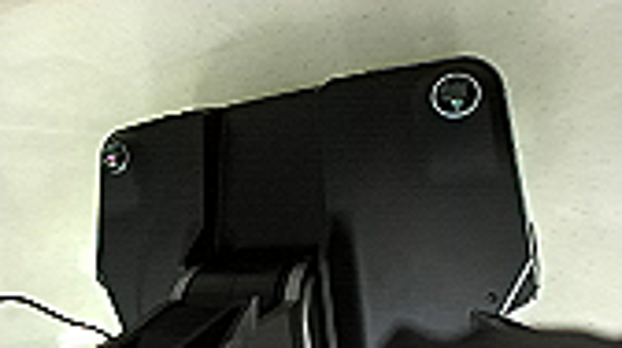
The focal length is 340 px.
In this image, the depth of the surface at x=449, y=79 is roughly 397mm.
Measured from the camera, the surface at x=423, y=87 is 412mm away.
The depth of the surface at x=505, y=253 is 375mm.
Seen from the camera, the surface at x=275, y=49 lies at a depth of 795mm.
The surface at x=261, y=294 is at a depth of 358mm.
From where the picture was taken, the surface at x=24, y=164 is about 1076mm away.
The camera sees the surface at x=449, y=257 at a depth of 391mm.
